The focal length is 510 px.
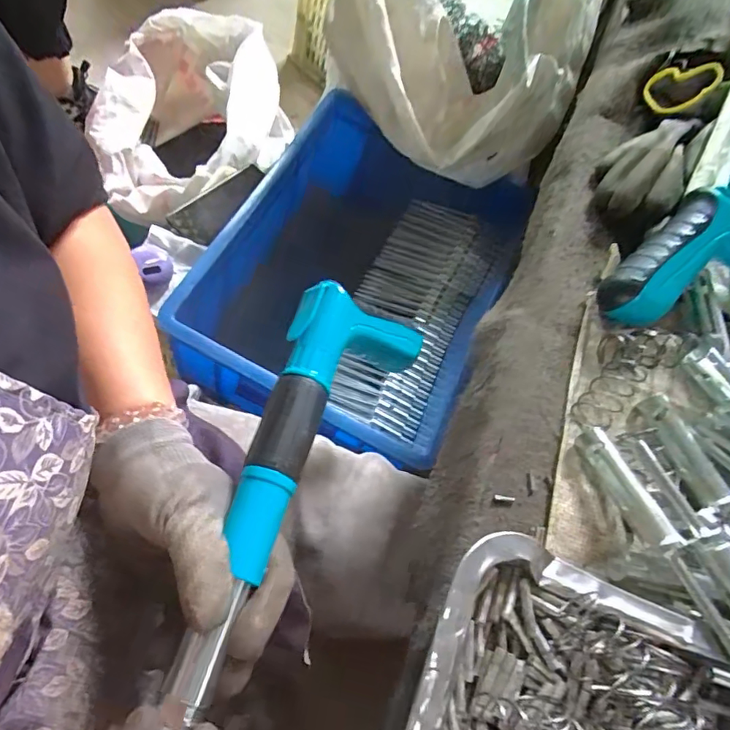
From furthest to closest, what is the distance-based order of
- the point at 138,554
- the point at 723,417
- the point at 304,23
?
the point at 304,23 → the point at 723,417 → the point at 138,554

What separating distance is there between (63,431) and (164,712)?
5.26 inches

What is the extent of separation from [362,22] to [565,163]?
0.878ft

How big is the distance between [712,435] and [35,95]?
1.432ft

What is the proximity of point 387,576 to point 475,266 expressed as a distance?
426 millimetres

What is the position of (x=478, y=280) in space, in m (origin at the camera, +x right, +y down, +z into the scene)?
(0.136, -0.101, 0.660)

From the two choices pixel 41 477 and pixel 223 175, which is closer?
pixel 41 477

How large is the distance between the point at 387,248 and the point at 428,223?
6.2 centimetres

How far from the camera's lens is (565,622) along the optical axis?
0.26m

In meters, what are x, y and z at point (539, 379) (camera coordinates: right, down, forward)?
(0.110, 0.011, 0.344)

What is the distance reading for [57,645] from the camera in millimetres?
239

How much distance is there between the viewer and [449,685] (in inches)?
8.73

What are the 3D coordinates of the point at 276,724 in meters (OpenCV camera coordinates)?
(-0.129, 0.521, 0.689)

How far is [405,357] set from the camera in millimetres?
392

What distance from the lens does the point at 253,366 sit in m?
0.47

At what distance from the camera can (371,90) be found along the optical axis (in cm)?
60.1

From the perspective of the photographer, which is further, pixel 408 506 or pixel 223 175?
pixel 223 175

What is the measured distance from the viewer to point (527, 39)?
0.58m

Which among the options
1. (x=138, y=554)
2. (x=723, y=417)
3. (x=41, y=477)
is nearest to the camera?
(x=41, y=477)

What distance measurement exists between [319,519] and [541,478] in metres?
0.16

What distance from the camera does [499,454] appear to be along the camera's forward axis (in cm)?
31.3

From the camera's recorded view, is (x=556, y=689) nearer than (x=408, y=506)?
Yes

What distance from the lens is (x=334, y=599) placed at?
0.38 m
